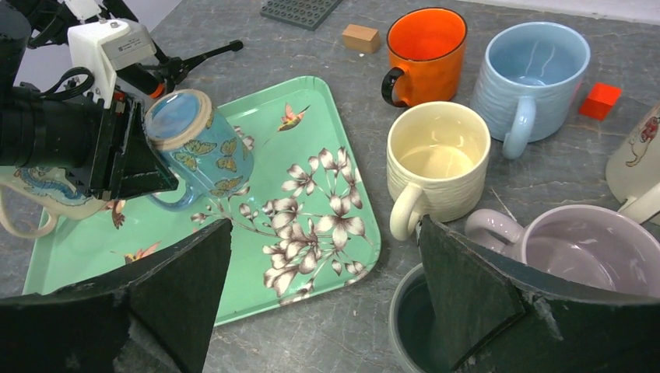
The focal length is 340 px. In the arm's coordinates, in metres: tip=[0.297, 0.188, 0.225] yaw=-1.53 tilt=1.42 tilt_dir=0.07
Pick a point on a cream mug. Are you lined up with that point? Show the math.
Cream mug: pixel (631, 169)
Spot straight below the gripper: (376, 312)
Gap right in the image: about 0.239 m
Gap up in the image: about 0.103 m
Image right, in the arm's axes = (cos(yaw), sin(yaw)) = (cos(-1.53), sin(-1.53)) = (0.041, -0.999)
Image up, in the arm's axes = (-sin(yaw), cos(yaw)) = (0.999, 0.041)
Move = gap right * image right + gap up * image up = 0.239 * (0.041, -0.999) + 0.103 * (0.999, 0.041) = (0.113, -0.235) m
Target = tip + move = (0.297, 0.188) + (0.113, -0.235) = (0.410, -0.047) m
Distance to move = sqrt(0.113^2 + (-0.235)^2) = 0.261 m
Lined up (within 0.02 m)? 0.261 >= 0.02, so no
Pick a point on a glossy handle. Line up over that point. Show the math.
Glossy handle: pixel (516, 139)
Spot straight below the gripper: (376, 312)
Gap right in the image: about 0.150 m
Gap up in the image: about 0.139 m
Image right, in the arm's axes = (cos(yaw), sin(yaw)) = (cos(-1.53), sin(-1.53)) = (0.041, -0.999)
Image up, in the arm's axes = (-sin(yaw), cos(yaw)) = (0.999, 0.041)
Move = gap right * image right + gap up * image up = 0.150 * (0.041, -0.999) + 0.139 * (0.999, 0.041) = (0.145, -0.144) m
Target = tip + move = (0.297, 0.188) + (0.145, -0.144) = (0.442, 0.044) m
Distance to move = sqrt(0.145^2 + (-0.144)^2) = 0.204 m
Lined up before the move (within 0.02 m)? 0.204 >= 0.02, so no
